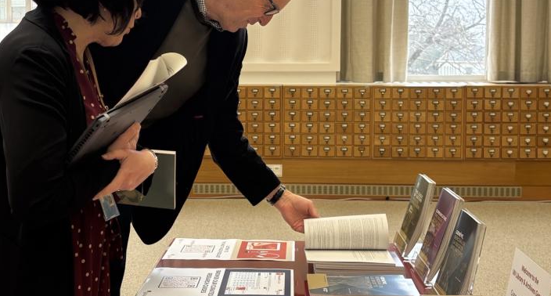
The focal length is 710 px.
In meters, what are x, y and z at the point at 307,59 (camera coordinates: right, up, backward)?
(0.29, 0.81, -6.46)

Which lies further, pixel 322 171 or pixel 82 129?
pixel 322 171

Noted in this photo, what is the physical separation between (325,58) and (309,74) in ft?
0.68

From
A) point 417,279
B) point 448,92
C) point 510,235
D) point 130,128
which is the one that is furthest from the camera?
point 448,92

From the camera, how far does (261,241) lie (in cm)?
236

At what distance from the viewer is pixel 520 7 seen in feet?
21.8

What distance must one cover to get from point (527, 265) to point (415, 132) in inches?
202

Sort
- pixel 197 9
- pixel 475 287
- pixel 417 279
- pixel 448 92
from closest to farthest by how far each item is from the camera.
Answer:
pixel 417 279 → pixel 197 9 → pixel 475 287 → pixel 448 92

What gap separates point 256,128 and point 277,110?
25 cm

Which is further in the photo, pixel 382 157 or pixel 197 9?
pixel 382 157

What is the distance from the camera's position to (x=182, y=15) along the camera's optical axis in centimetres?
224

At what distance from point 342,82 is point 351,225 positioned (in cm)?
457

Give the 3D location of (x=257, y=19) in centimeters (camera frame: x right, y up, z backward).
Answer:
(-6, 42, -227)

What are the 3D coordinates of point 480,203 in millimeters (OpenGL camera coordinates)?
(1780, -485, -6248)

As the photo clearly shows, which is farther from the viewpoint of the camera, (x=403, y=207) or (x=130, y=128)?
(x=403, y=207)

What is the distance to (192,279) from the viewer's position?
1.92 metres

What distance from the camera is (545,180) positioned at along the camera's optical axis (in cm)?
637

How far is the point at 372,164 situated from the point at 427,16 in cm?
167

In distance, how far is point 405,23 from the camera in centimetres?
671

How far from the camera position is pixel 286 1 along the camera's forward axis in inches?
88.4

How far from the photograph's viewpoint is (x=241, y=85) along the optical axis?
623 centimetres

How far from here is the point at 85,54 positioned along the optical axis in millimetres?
1552

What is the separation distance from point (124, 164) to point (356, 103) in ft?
16.5
